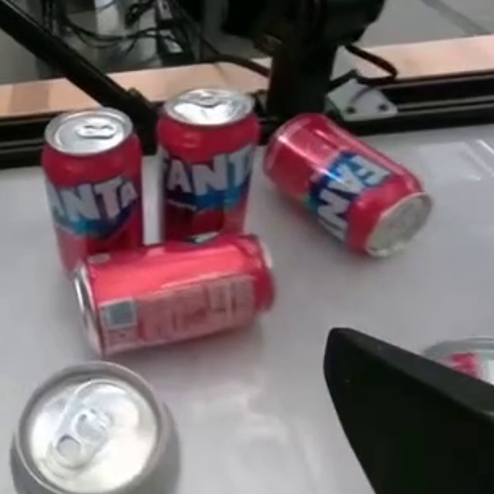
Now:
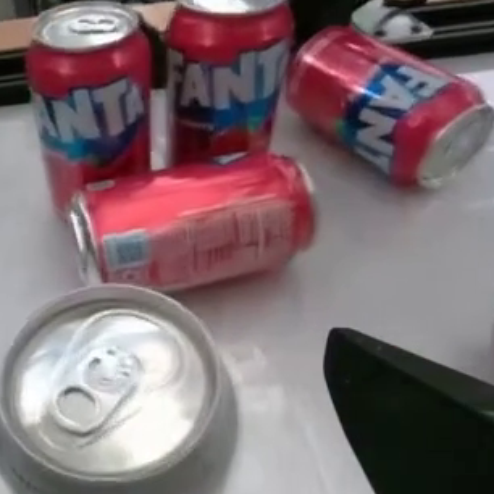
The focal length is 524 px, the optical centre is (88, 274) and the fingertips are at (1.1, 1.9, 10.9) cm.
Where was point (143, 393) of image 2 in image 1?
[114, 440]
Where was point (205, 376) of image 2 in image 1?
[155, 429]
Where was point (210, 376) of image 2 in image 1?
[158, 430]
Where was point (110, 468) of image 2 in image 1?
[91, 491]
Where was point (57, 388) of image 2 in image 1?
[57, 435]
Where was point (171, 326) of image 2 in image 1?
[136, 393]
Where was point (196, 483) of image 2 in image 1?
out of view
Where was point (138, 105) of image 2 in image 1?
[131, 192]
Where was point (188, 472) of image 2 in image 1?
[143, 493]
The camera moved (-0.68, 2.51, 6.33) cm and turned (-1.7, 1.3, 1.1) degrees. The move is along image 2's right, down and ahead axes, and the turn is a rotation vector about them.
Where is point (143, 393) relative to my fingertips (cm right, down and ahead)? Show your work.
Match in image 1: (114, 440)
Lens distortion: small
Corrected for the turn = (114, 440) rotated by (1.7, -1.3, -1.1) degrees = (105, 422)
Shift in x = 105 - 143 = -38 px
Pixels from centre = 105 - 88 = 17 px
Depth = (focal length × move right - pixels from centre × move ahead) / shift = (524 × (-0.68) - 17 × 6.33) / (-38) = (-356.32 - 107.61) / (-38) = -463.93 / (-38) = 12.2 cm
Right of the camera = (x - centre x) × depth / focal length = (143 - 88) × 12.2 / 524 = 1.3 cm
Down from the camera = (y - centre y) × depth / focal length = (393 - 274) × 12.2 / 524 = 2.8 cm
Offset = (right, down, depth) - fingertips = (1.3, 2.8, 12.2) - (1.1, 1.9, 10.9) = (0.2, 0.9, 1.3) cm
Between the fingers? maybe
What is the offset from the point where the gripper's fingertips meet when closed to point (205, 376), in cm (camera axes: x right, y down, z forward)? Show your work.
Match in image 1: (155, 429)
Lens distortion: small
Corrected for the turn = (155, 429) rotated by (1.7, -1.3, -1.1) degrees = (145, 411)
Shift in x = 145 - 205 = -60 px
Pixels from centre = 145 - 88 = 57 px
Depth = (focal length × move right - pixels from centre × move ahead) / shift = (524 × (-0.68) - 57 × 6.33) / (-60) = (-356.32 - 360.81) / (-60) = -717.13 / (-60) = 12.0 cm
Right of the camera = (x - centre x) × depth / focal length = (205 - 88) × 12.0 / 524 = 2.7 cm
Down from the camera = (y - centre y) × depth / focal length = (376 - 274) × 12.0 / 524 = 2.3 cm
Offset = (right, down, depth) - fingertips = (2.7, 2.3, 12.0) - (1.1, 1.9, 10.9) = (1.6, 0.4, 1.1) cm
Between the fingers? maybe
